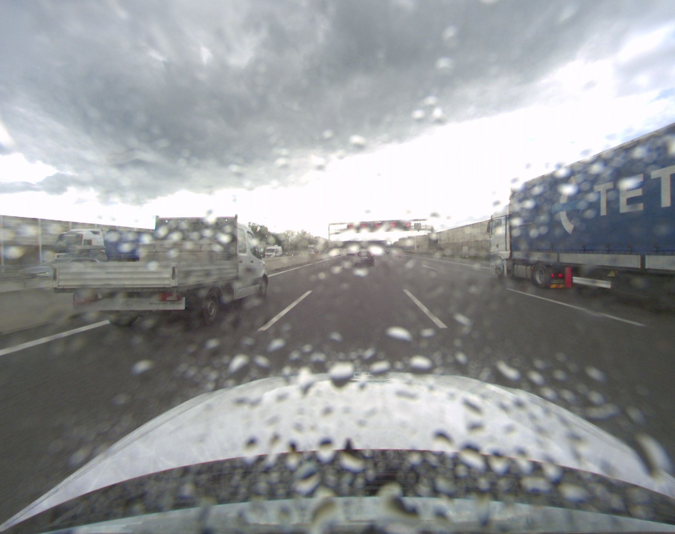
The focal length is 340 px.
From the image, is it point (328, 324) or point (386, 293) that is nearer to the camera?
point (328, 324)

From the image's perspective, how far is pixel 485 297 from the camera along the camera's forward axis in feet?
32.8

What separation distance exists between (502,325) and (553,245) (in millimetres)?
6324

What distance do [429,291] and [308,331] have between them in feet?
21.2

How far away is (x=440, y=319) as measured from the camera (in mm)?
7129

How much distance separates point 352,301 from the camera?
31.8 feet

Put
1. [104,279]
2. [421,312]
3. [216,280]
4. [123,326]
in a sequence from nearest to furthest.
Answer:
[104,279] → [123,326] → [216,280] → [421,312]

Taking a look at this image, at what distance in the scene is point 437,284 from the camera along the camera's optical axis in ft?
46.3

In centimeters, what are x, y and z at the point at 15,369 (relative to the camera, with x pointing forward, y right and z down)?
(473, -418, 129)

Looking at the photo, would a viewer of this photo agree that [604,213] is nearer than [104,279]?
No

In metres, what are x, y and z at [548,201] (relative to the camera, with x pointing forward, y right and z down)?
(11.14, 7.32, -2.24)

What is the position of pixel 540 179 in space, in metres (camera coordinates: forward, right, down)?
(11.49, 7.28, -3.10)

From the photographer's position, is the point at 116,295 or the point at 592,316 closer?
the point at 116,295

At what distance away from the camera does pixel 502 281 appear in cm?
1451

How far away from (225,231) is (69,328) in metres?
3.92

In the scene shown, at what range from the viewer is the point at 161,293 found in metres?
5.29

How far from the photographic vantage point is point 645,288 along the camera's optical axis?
735 cm

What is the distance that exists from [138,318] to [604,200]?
10835 mm

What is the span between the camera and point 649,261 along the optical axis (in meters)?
7.16

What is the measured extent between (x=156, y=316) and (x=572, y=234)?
11075mm

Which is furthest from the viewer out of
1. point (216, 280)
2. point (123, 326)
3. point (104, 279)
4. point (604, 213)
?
point (604, 213)

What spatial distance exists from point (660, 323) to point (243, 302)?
9087 millimetres

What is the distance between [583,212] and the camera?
30.6 feet
